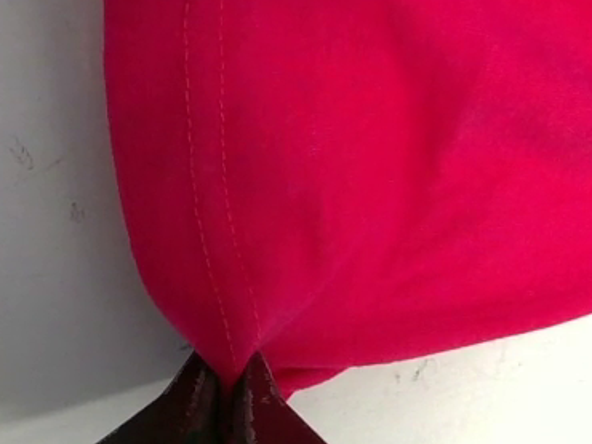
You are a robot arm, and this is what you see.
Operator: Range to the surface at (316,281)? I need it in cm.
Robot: It's about 14.5 cm away.
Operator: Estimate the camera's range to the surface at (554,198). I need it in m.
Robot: The camera is 0.170 m from the surface at (554,198).
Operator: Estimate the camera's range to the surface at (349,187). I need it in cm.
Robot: 13.9 cm from the camera.
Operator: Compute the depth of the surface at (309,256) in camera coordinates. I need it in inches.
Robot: Estimated at 5.6 in.
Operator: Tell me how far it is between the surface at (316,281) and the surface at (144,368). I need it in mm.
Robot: Around 45 mm.
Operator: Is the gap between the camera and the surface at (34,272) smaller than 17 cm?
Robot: Yes.
